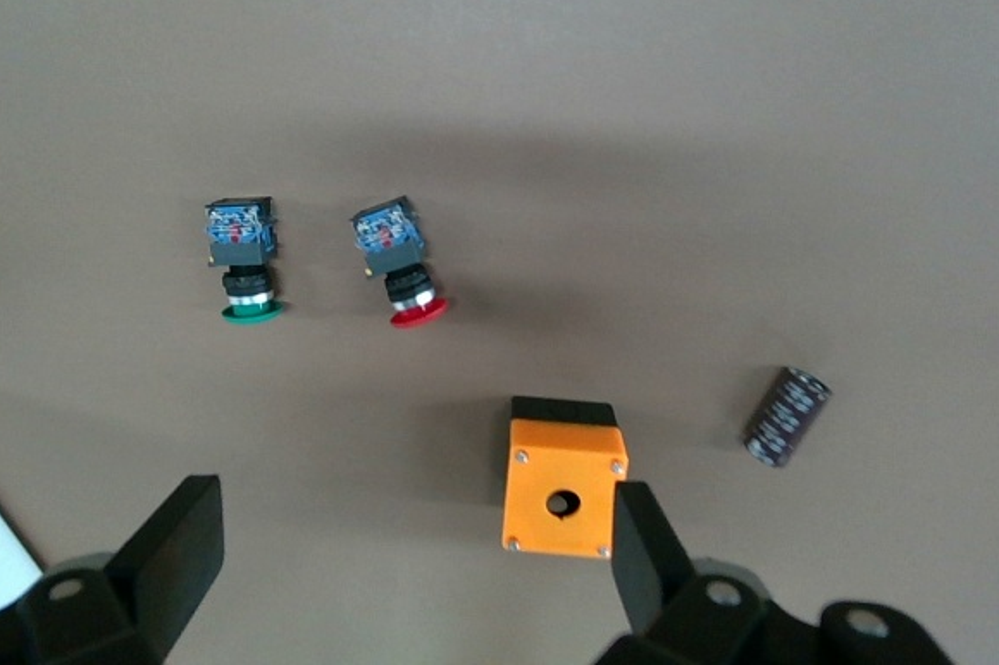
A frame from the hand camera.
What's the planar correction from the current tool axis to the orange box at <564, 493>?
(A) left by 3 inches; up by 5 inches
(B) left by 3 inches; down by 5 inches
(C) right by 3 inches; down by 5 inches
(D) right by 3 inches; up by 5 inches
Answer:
C
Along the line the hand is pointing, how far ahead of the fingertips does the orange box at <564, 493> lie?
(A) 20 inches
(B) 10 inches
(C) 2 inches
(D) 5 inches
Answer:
B
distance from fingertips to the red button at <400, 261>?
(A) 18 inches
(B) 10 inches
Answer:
B
